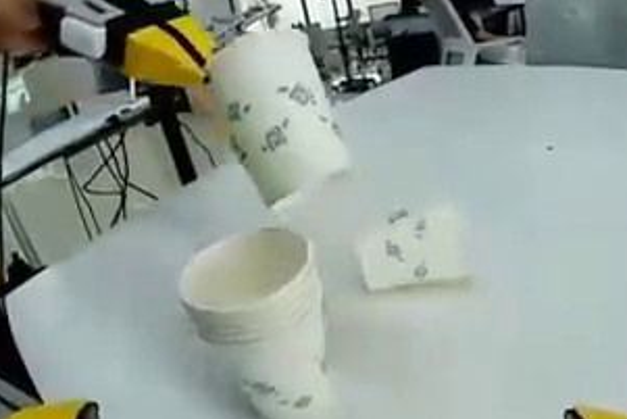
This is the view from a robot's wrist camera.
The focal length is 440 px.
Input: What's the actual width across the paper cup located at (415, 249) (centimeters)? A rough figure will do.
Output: Side to side, the width of the paper cup located at (415, 249) is about 9 cm.
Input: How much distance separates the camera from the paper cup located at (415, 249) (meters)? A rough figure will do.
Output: Seen from the camera, the paper cup located at (415, 249) lies at a depth of 0.35 m.
